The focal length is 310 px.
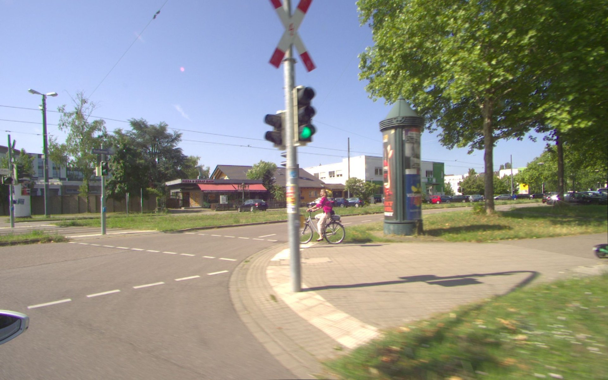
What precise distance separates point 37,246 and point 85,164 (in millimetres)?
31096

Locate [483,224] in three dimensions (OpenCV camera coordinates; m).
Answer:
(8.52, 1.30, 14.78)

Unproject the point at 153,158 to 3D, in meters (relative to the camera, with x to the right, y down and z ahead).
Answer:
(-33.05, -7.82, 68.08)

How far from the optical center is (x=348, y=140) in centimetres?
5302

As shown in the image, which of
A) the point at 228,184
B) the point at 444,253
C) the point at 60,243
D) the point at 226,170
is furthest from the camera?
the point at 226,170

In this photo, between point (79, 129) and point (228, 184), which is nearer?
point (79, 129)

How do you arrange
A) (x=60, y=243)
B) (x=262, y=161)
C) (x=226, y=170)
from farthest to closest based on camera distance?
1. (x=226, y=170)
2. (x=262, y=161)
3. (x=60, y=243)

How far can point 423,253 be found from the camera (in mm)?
8695

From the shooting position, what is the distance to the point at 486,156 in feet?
54.4

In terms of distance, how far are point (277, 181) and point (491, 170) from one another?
41791 mm

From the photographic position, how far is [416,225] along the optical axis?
1172cm

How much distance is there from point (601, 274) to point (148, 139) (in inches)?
2728

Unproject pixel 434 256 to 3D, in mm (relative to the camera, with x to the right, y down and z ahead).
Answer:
(3427, 1528, 8183)

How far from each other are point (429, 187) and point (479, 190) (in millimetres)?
14632

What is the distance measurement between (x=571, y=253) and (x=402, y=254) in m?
4.52

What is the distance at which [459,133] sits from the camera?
21.0 meters

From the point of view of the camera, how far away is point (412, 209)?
38.8 feet

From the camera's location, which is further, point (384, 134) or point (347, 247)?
point (384, 134)

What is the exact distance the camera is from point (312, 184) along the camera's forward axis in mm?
58876

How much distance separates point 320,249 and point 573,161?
33.2 metres

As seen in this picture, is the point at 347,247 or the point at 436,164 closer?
the point at 347,247

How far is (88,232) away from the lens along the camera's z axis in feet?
46.4

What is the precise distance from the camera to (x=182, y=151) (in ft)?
218
